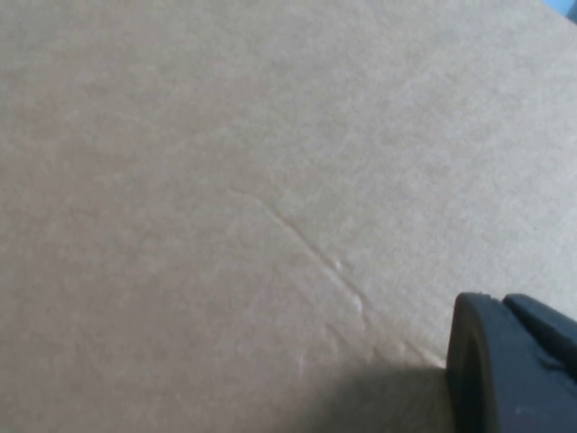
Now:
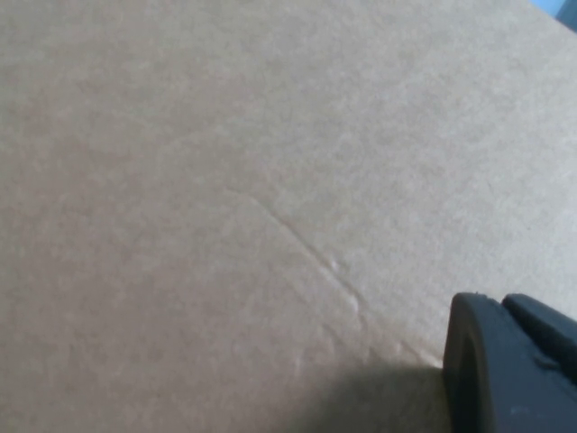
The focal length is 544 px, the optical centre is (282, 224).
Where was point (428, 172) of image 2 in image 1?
[433, 172]
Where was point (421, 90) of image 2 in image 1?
[427, 90]
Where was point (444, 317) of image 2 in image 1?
[448, 316]
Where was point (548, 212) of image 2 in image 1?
[555, 211]
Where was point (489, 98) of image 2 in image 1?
[496, 97]
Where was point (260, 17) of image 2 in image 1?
[265, 18]
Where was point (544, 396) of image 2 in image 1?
on the gripper
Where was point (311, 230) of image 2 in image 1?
[315, 230]
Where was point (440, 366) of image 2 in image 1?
[443, 366]
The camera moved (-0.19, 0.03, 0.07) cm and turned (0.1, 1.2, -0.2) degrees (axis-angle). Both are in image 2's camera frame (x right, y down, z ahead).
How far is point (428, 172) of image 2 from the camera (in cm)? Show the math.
Match in image 1: (433, 172)
Lens distortion: small
With the camera's turn undone = (433, 172) rotated by (-0.1, -1.2, 0.2) degrees = (421, 174)
Parallax in x = 421 - 428 = -7 px, too small to triangulate
Depth ~ 15.9 cm
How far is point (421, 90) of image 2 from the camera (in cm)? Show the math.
Match in image 1: (427, 90)
Lens distortion: small
With the camera's turn undone = (427, 90) rotated by (-0.1, -1.2, 0.2) degrees = (415, 92)
Parallax in x = 415 - 421 = -6 px, too small to triangulate
Depth ~ 18.0 cm
